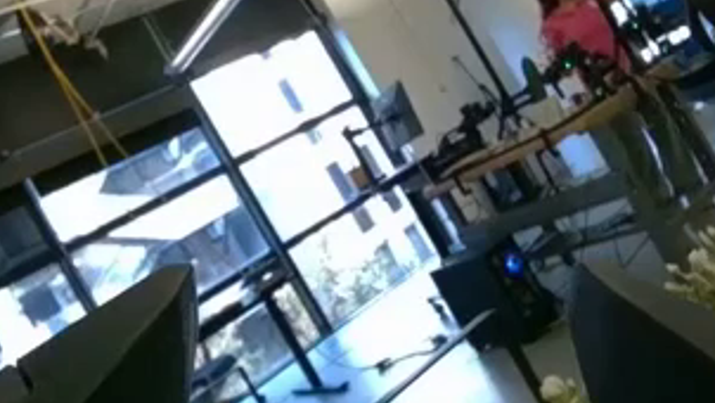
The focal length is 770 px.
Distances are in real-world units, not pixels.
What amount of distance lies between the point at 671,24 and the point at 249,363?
2732 millimetres

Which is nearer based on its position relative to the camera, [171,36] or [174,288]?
[174,288]

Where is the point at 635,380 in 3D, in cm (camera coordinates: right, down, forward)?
(3.2, 2.0, 9.0)

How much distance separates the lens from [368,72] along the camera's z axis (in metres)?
4.53

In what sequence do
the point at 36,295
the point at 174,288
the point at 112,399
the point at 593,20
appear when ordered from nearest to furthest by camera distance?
the point at 112,399 → the point at 174,288 → the point at 593,20 → the point at 36,295

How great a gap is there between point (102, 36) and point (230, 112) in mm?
821

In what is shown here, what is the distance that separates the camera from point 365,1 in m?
4.59

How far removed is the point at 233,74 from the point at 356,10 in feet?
2.72

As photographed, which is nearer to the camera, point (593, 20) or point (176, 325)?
point (176, 325)

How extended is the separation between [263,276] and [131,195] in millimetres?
848

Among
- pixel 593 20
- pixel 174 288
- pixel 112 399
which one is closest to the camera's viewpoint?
pixel 112 399

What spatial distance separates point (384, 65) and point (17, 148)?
2097 mm

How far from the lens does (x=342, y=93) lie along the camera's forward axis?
4.60m

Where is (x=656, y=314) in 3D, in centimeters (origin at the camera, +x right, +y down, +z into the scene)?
(3.3, 1.2, 8.7)

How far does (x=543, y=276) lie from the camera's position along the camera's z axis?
11.991ft

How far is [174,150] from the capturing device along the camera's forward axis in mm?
4276

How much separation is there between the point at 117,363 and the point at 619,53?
3153 millimetres

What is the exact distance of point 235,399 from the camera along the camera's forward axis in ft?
13.24

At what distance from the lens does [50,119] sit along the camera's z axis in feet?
13.37

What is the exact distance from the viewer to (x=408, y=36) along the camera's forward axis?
4599 mm

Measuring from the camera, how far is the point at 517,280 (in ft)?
11.33

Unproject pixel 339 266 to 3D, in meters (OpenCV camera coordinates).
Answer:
(-0.109, 0.376, 4.506)
